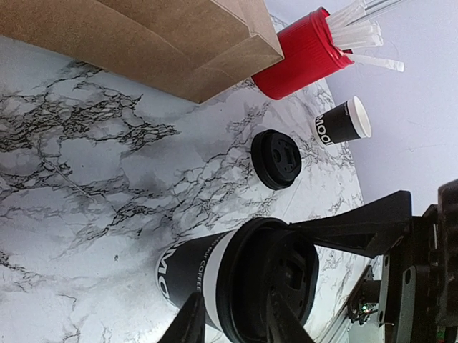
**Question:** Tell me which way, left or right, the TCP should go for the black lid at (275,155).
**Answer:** Right

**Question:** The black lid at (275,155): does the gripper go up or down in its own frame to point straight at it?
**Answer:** Down

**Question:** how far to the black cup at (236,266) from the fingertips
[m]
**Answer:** 0.029 m

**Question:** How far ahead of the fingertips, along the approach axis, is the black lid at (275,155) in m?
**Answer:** 0.249 m

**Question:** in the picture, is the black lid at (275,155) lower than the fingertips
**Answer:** No

